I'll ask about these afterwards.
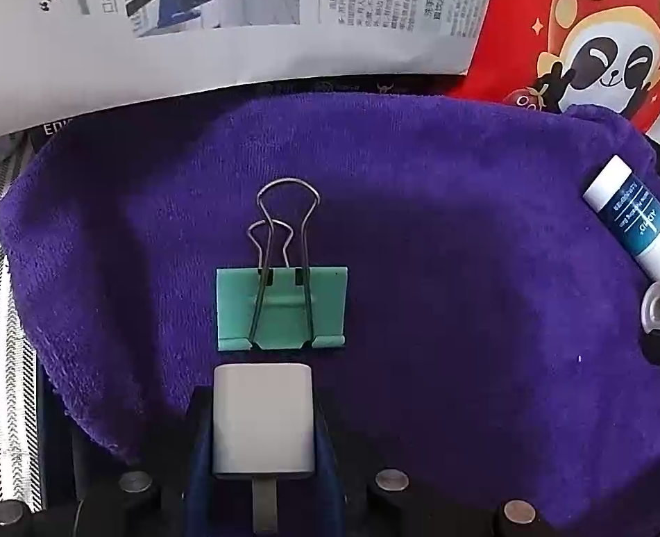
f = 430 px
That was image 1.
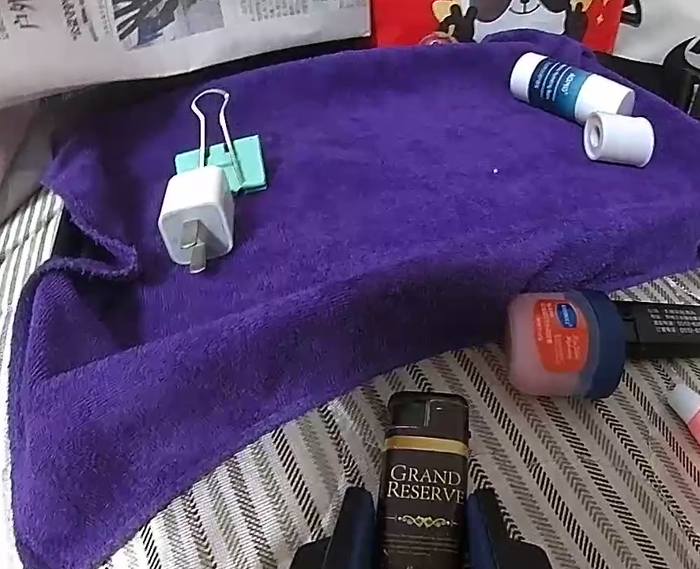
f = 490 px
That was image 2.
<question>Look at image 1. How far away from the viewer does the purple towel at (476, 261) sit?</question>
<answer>6.9 inches</answer>
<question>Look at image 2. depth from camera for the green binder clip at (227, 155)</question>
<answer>8.7 inches</answer>
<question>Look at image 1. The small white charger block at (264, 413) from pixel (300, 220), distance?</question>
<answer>3.3 inches</answer>
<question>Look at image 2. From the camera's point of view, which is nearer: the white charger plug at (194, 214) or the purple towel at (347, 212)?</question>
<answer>The white charger plug</answer>
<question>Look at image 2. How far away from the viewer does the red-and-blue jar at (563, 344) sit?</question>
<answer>5.1 inches</answer>
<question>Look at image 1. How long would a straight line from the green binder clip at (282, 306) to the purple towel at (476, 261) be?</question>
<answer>3.5 inches</answer>
